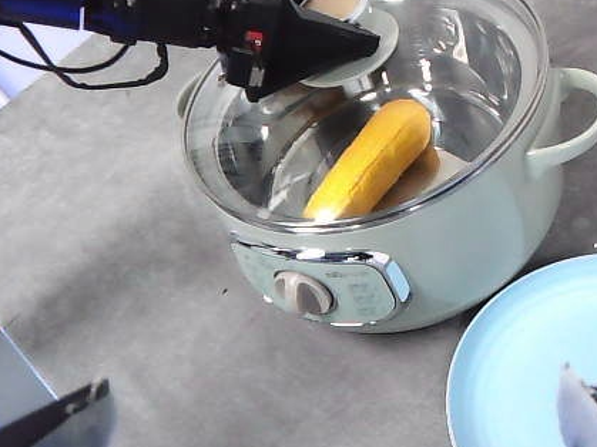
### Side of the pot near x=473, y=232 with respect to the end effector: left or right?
right

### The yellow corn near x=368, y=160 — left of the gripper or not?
nope

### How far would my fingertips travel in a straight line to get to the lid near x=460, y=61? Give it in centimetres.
38.9 centimetres

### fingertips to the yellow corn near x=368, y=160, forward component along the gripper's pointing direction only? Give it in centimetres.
32.2 centimetres

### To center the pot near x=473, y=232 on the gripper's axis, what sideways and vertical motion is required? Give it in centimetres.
right: 7.9 centimetres, down: 4.3 centimetres

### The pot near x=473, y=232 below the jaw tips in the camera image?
nope

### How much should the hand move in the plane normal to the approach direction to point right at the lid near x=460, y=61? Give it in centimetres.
right: 8.7 centimetres, up: 4.6 centimetres

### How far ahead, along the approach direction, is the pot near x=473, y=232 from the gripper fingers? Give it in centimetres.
24.7 centimetres

